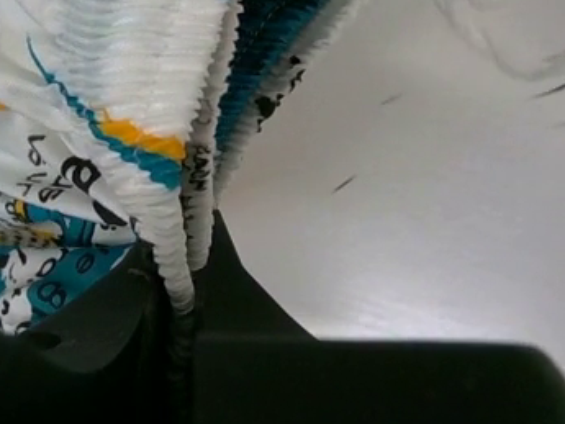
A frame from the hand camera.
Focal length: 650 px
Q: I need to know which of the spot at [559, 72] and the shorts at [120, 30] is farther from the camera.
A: The spot at [559, 72] sits farther back.
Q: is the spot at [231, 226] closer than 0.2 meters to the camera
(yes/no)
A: no
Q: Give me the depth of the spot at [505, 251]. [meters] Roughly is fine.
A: It's roughly 0.25 meters from the lens.
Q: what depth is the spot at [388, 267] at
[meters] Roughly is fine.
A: Approximately 0.26 meters.
